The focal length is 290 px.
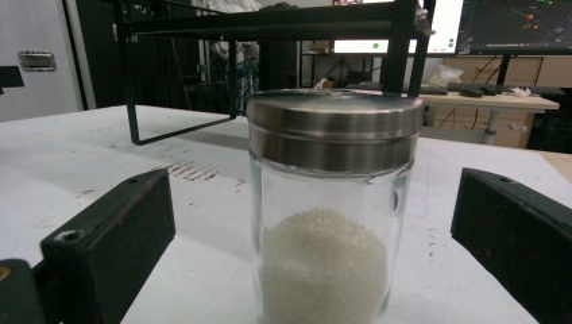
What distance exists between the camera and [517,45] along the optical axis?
130.3 cm

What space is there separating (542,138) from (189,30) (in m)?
2.571

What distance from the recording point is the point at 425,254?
18.0cm

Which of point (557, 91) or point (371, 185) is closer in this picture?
point (371, 185)

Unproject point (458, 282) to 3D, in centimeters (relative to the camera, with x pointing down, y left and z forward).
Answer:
(6.5, -9.3, 15.7)

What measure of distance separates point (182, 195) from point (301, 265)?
0.193 m

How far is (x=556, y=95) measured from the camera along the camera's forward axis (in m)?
1.233

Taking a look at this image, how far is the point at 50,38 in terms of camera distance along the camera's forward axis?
5.235 feet

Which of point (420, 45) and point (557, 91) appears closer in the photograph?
point (420, 45)

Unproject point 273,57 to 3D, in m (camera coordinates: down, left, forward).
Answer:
(-0.900, 0.102, 2.502)

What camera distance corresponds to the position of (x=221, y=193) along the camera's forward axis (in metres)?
0.252

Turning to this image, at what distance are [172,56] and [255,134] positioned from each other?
154.1 cm

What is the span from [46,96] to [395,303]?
82.02 inches

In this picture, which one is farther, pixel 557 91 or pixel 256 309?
pixel 557 91

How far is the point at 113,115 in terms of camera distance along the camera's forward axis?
57.7 centimetres

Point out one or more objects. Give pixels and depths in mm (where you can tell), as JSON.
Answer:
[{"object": "brushed steel lid", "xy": [335, 124], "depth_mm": 63}, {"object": "glass jar", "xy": [331, 223]}]

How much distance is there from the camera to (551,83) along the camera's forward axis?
1921mm

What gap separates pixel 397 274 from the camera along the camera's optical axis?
0.163 metres
